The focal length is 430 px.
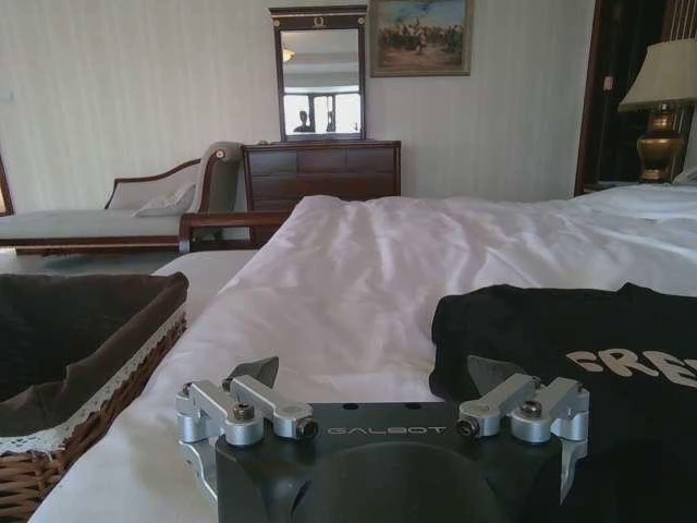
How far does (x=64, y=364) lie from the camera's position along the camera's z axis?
22.86 inches

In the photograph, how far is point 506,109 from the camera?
3.416m

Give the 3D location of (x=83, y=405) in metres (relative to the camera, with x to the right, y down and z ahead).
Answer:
(-0.206, 0.106, 0.330)

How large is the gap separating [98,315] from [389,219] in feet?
2.585

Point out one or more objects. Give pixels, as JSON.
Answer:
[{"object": "shirt", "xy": [566, 349]}]

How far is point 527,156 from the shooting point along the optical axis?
351.1cm

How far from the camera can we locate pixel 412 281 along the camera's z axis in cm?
68.5

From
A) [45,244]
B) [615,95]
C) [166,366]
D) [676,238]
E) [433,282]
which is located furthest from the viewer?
[615,95]

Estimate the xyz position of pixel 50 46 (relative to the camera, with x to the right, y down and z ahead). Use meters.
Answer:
(-2.233, -1.660, 3.186)

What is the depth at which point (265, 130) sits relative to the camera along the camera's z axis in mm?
3395

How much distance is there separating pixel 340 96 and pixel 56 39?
7.061 ft

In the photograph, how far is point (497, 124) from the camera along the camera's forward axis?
3443mm

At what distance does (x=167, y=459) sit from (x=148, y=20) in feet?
12.383

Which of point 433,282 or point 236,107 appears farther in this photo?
point 236,107

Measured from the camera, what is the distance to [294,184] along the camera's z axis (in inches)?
120.60

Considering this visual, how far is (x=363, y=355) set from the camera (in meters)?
0.435

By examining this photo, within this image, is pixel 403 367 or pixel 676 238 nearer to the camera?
pixel 403 367

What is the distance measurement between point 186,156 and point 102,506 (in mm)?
3563
